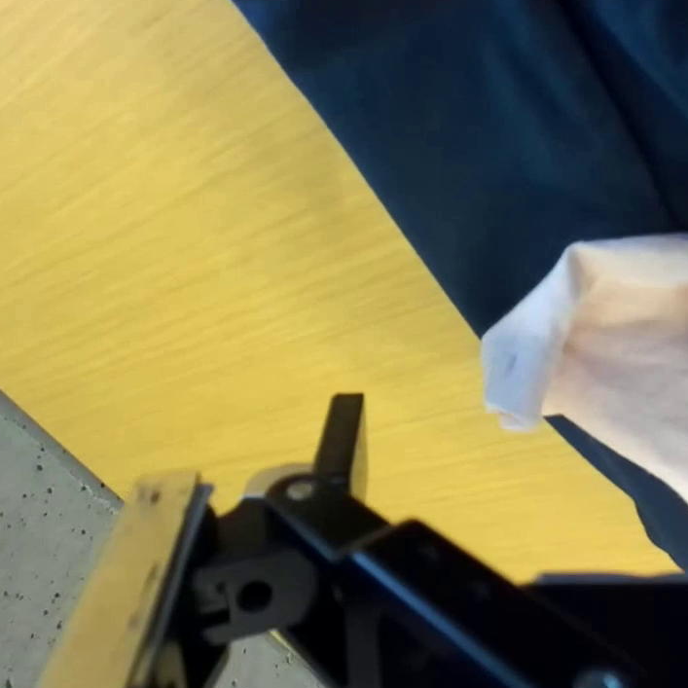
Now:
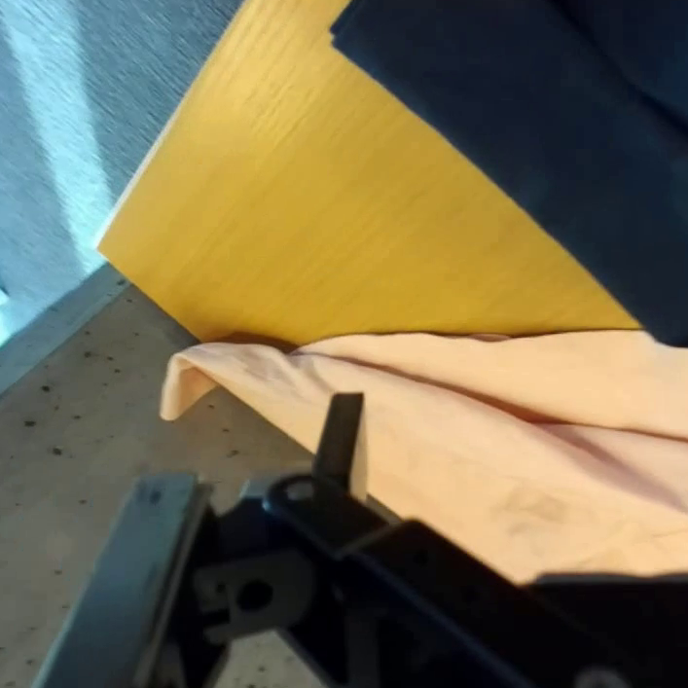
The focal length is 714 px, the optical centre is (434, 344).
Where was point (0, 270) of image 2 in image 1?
out of view
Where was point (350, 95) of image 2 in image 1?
out of view
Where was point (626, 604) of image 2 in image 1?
on the gripper
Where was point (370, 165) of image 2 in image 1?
out of view
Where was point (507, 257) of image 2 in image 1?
[241, 108]
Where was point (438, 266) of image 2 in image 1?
[134, 103]
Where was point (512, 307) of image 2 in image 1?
[244, 189]
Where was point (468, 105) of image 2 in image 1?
out of view
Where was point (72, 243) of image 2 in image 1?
out of view
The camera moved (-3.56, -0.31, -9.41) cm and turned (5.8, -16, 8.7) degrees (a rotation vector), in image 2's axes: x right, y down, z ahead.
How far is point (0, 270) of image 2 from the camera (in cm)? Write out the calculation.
Same point in image 1: out of view, so can't triangulate
Estimated depth: about 187.1 cm
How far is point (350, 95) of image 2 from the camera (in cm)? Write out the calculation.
Same point in image 1: out of view, so can't triangulate
Estimated depth: about 28.8 cm
